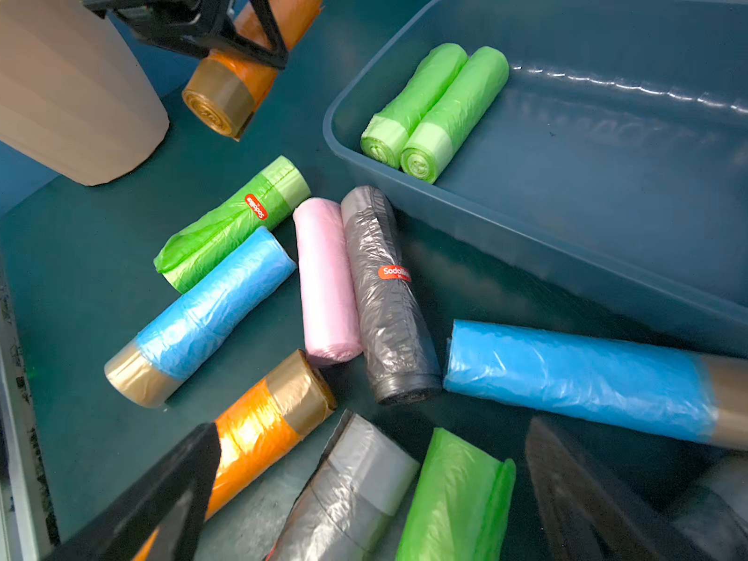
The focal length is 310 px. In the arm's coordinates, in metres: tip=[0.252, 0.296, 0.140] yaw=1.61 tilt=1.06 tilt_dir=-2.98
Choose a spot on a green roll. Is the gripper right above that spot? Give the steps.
Green roll: pixel (454, 501)
Spot straight below the gripper: (403, 469)
Error right in the image: about 0.025 m
Error up in the image: about -0.013 m
Image right, in the arm's axes = (cos(yaw), sin(yaw)) = (cos(1.61), sin(1.61)) = (-0.039, 0.999)
Image up, in the arm's axes = (-sin(yaw), cos(yaw)) = (-0.999, -0.039)
Move = error right * image right + error up * image up = 0.025 * (-0.039, 0.999) + (-0.013) * (-0.999, -0.039) = (0.012, 0.025) m
Target = tip + move = (0.252, 0.296) + (0.012, 0.025) = (0.264, 0.321) m
Distance to move = sqrt(0.012^2 + 0.025^2) = 0.028 m
Lined up (within 0.02 m)? 0.028 >= 0.02, so no
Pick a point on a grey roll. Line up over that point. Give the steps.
Grey roll: pixel (349, 496)
Spot straight below the gripper: (403, 469)
Error right in the image: about -0.028 m
Error up in the image: about -0.012 m
Image right, in the arm's axes = (cos(yaw), sin(yaw)) = (cos(1.61), sin(1.61)) = (-0.039, 0.999)
Image up, in the arm's axes = (-sin(yaw), cos(yaw)) = (-0.999, -0.039)
Move = error right * image right + error up * image up = -0.028 * (-0.039, 0.999) + (-0.012) * (-0.999, -0.039) = (0.013, -0.028) m
Target = tip + move = (0.252, 0.296) + (0.013, -0.028) = (0.265, 0.268) m
Distance to move = sqrt(0.013^2 + (-0.028)^2) = 0.031 m
Lined up to begin with (within 0.02 m)? 0.031 >= 0.02, so no
